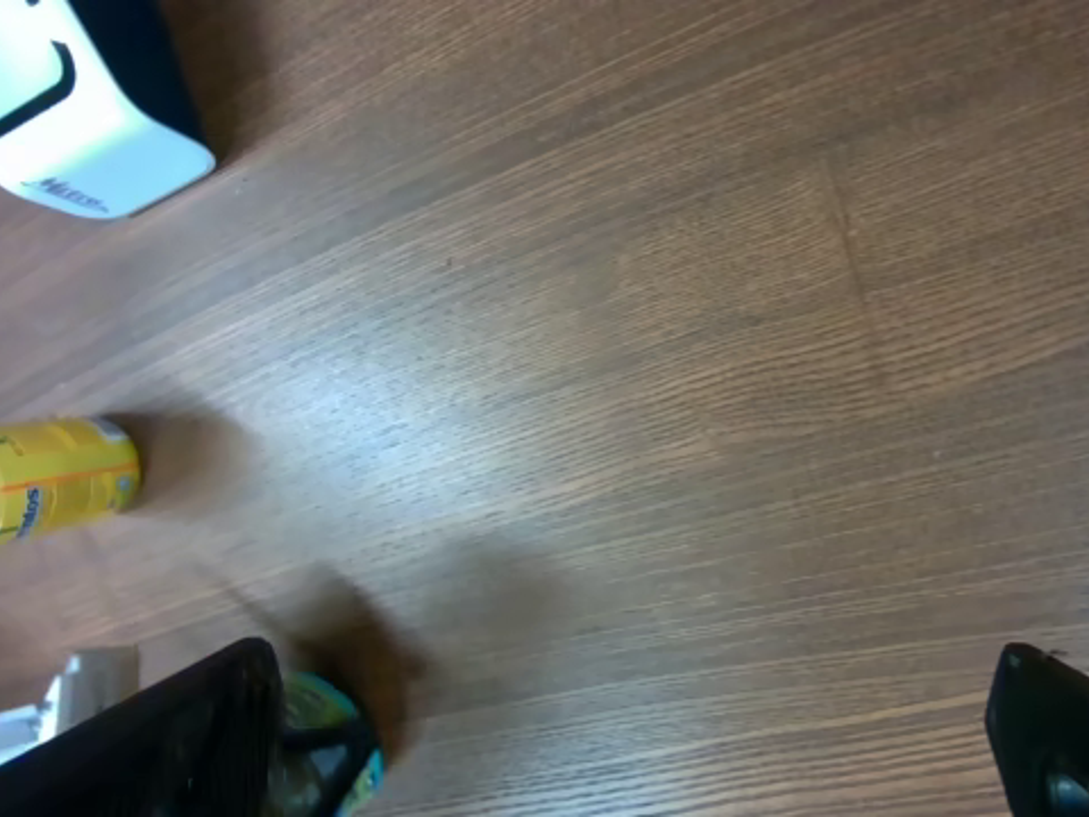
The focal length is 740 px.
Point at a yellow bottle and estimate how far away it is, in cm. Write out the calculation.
Pixel: (23, 479)
Opposite edges: (20, 425), (30, 536)
Apparent span = √((30 - 20)² + (536 - 425)²) = 111 px
Actual span ≈ 5.4 cm
Distance from the camera = focal length · actual span / apparent span = 740 · 5.4 / 111 = 36.0 cm
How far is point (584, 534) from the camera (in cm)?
33.4
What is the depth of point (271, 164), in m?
0.364
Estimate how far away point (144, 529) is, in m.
0.405
